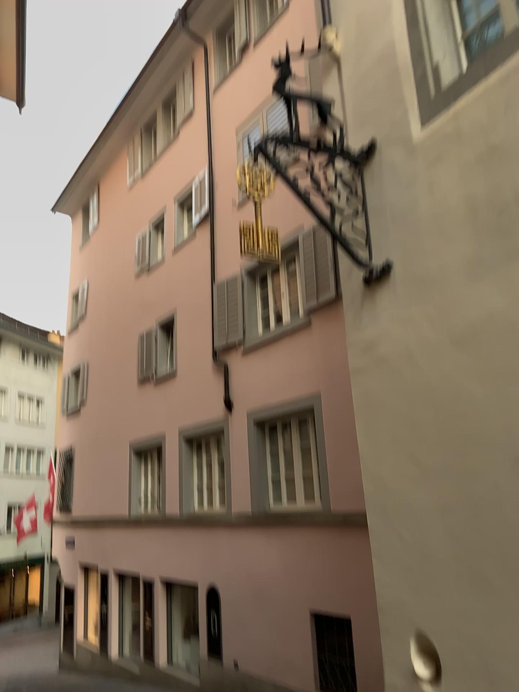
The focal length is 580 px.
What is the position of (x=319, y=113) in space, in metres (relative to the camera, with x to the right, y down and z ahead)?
(0.40, -1.57, 3.94)

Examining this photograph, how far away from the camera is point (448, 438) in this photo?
317 centimetres

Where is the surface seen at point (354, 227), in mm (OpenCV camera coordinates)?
(657, -821, 4059)

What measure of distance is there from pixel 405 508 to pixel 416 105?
2461mm

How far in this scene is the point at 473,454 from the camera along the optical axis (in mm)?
3016

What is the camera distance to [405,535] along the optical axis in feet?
11.3

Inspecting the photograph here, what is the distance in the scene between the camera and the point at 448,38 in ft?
11.9

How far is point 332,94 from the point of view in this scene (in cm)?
427

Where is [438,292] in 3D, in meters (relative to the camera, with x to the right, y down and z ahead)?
(1.02, -0.30, 3.31)

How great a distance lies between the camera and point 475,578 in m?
2.94

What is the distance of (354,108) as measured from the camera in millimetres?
4137

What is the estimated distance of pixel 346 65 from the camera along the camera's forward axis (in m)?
4.27

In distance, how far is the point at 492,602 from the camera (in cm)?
284

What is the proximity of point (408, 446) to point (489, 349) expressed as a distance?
0.82m

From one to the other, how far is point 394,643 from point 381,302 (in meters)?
2.09

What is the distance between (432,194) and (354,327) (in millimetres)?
1054
